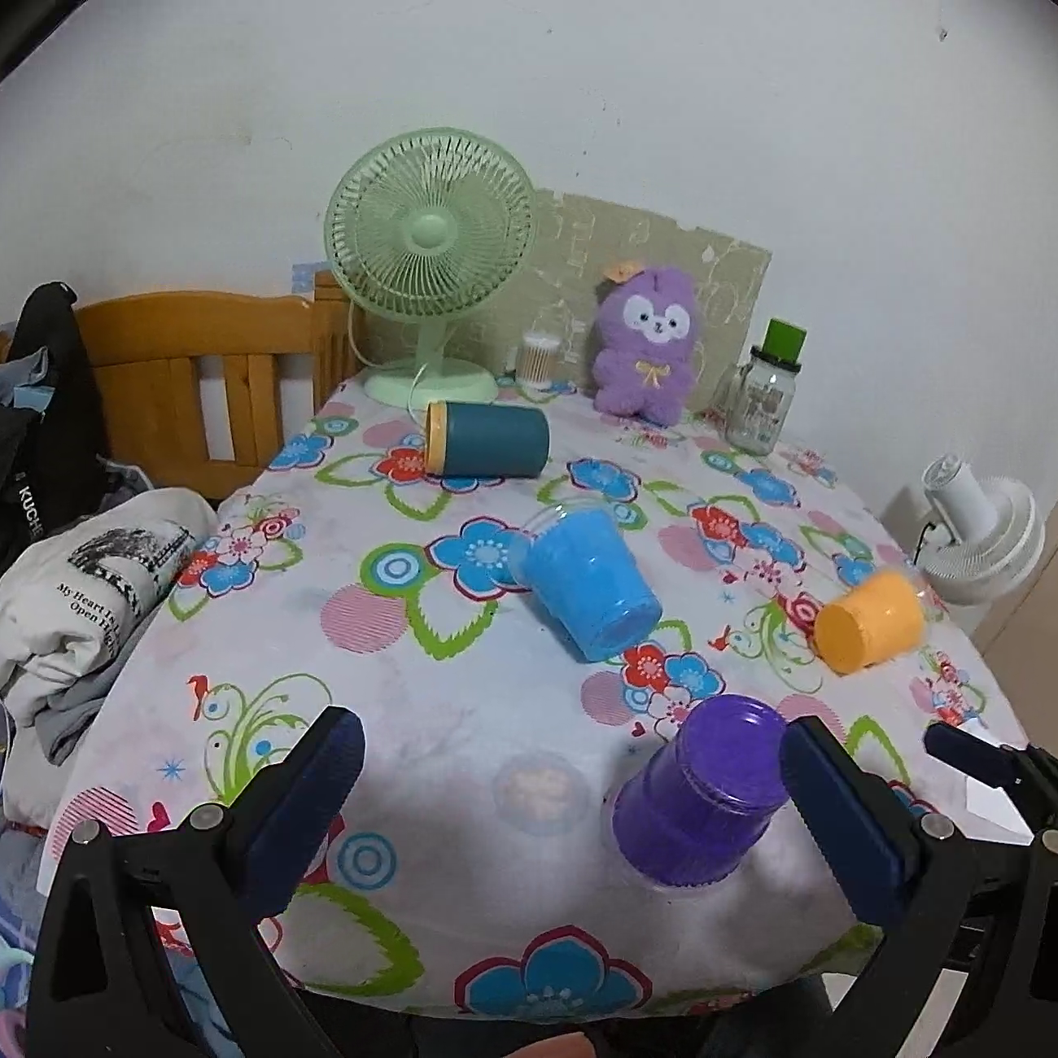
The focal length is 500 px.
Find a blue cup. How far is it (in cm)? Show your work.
Location: (588, 583)
Opposite edges: (551, 522), (624, 650)
Apparent size = √((624 - 551)² + (650 - 522)²) = 147 px
Actual size ≈ 8.7 cm
Distance from the camera = focal length · actual size / apparent size = 500 · 8.7 / 147 = 29.6 cm
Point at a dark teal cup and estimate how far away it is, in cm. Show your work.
Location: (491, 440)
Opposite edges: (486, 479), (488, 403)
Apparent size = √((488 - 486)² + (479 - 403)²) = 76 px
Actual size ≈ 6.9 cm
Distance from the camera = focal length · actual size / apparent size = 500 · 6.9 / 76 = 45.4 cm
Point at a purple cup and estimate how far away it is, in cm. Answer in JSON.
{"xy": [698, 790], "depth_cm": 16.0}
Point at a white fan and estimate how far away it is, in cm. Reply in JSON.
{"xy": [979, 538], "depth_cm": 67.9}
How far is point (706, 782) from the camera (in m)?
0.16
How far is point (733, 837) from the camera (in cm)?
16.5
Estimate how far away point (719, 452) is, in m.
0.62
